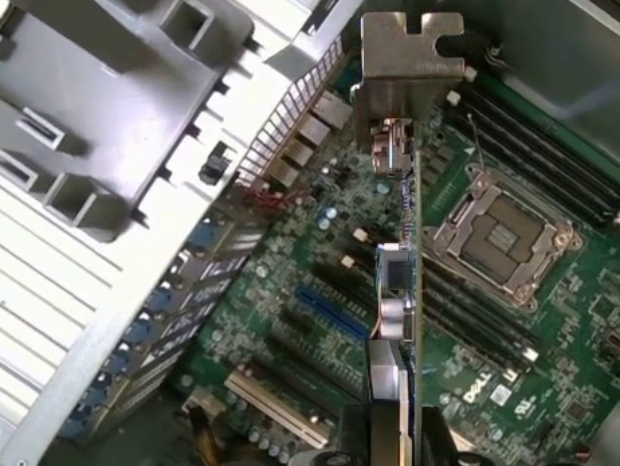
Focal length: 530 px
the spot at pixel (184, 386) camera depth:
0.398m.
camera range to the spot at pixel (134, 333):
0.277m.
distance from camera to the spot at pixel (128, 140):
0.420m.
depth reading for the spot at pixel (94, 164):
0.422m.
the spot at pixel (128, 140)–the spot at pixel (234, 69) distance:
0.097m.
